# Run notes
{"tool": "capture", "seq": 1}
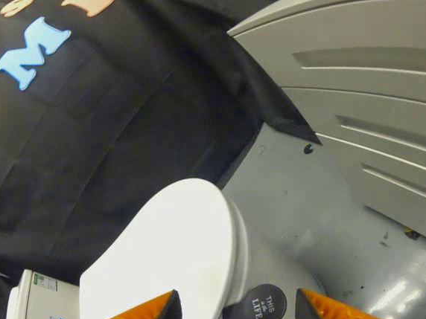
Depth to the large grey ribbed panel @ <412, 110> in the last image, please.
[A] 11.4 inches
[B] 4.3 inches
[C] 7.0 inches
C
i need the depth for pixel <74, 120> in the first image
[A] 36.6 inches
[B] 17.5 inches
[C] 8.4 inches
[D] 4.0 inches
A
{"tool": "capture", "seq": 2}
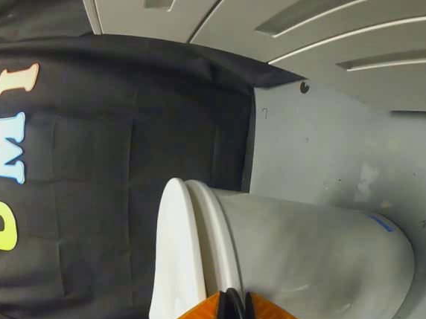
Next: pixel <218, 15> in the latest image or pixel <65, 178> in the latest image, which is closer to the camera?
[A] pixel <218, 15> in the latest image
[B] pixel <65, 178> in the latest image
A
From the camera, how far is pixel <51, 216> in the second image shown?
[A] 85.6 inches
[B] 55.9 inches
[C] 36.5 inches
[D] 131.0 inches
C
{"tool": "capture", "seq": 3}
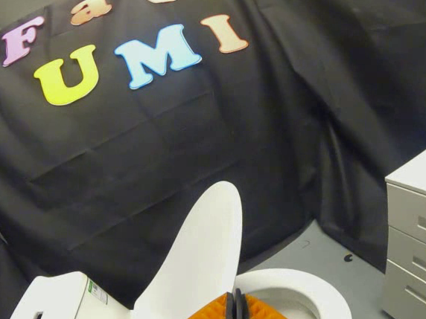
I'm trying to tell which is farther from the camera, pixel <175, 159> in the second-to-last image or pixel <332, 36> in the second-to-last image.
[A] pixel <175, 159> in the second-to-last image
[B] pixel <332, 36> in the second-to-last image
A
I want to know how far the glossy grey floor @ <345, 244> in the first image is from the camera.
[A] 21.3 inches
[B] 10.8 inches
A
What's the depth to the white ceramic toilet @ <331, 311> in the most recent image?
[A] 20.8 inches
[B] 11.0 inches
B
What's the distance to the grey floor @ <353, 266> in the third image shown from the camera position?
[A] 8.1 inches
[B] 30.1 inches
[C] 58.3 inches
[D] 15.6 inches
B
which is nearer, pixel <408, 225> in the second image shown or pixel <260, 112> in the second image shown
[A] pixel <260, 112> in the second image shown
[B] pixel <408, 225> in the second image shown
B
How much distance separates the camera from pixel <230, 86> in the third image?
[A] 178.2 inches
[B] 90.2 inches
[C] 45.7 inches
C
